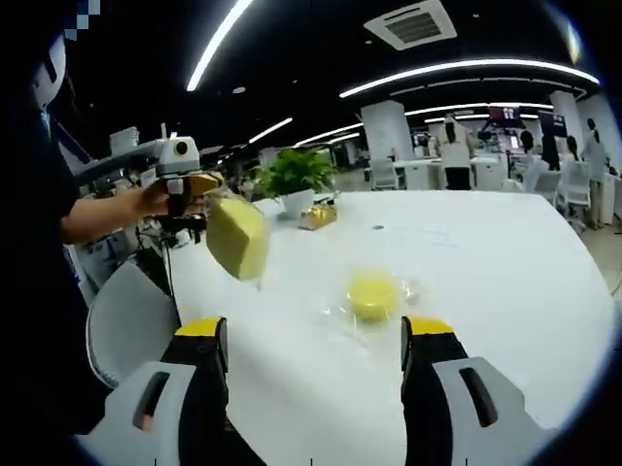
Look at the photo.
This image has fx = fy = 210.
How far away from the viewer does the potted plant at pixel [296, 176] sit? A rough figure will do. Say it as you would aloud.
eighty-eight centimetres

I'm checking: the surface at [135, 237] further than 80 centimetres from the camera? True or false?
true

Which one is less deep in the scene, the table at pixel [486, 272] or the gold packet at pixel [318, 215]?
the table

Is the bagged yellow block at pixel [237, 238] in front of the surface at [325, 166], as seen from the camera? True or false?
true

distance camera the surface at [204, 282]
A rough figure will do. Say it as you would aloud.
fifty-two centimetres

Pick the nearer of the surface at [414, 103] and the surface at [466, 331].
the surface at [466, 331]

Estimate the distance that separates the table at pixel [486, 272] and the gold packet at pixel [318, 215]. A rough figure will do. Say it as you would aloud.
fifty-nine centimetres

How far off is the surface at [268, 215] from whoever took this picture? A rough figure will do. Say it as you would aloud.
one hundred twenty-three centimetres

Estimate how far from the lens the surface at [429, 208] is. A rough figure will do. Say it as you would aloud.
seventy centimetres

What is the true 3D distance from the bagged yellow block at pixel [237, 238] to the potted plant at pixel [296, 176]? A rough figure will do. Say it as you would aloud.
seventy-one centimetres

